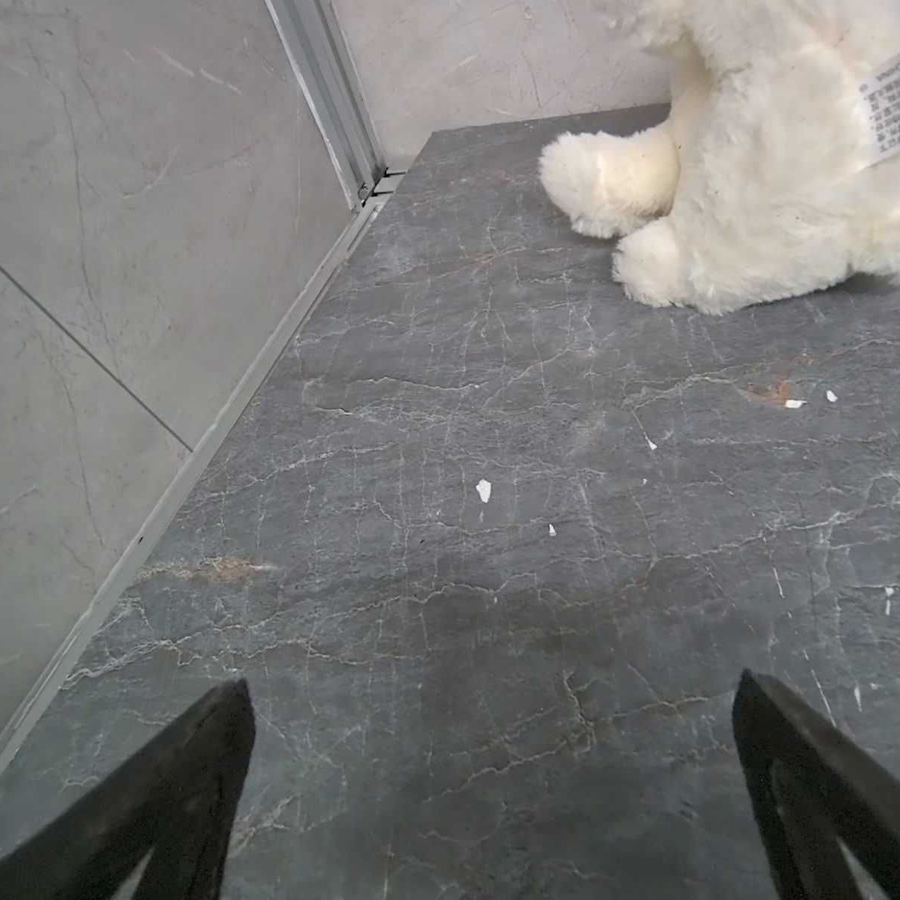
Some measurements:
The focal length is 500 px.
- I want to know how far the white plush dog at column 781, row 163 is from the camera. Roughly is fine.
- It's 0.18 m away.
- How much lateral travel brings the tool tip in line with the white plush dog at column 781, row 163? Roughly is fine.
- About 0.10 m right, I think.
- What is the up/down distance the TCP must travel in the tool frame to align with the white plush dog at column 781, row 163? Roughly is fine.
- Moving 0.09 m up aligns it.
